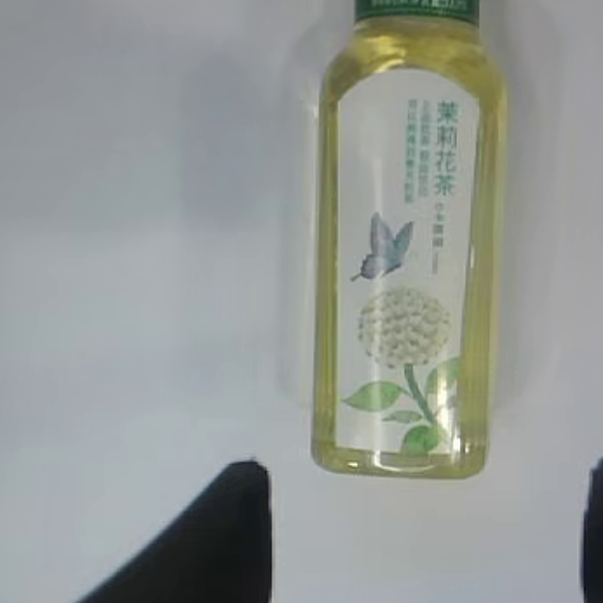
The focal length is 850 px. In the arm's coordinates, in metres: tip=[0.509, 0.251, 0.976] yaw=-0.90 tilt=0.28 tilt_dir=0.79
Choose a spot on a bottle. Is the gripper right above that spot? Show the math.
Bottle: pixel (415, 91)
Going straight down, the gripper lands at: (434, 352)
Error right in the image ≈ -0.007 m
Error up in the image ≈ 0.080 m
Image right, in the arm's axes = (cos(yaw), sin(yaw)) = (cos(-0.90), sin(-0.90)) = (0.622, -0.783)
Image up, in the arm's axes = (-sin(yaw), cos(yaw)) = (0.783, 0.622)
Move = error right × image right + error up × image up = -0.007 × (0.622, -0.783) + 0.080 × (0.783, 0.622) = (0.058, 0.055) m
New position = tip + move = (0.509, 0.251) + (0.058, 0.055) = (0.567, 0.306) m
Distance to move = √(0.058² + 0.055²) = 0.080 m
Lined up (within 0.02 m)? 0.080 ≥ 0.02, so no
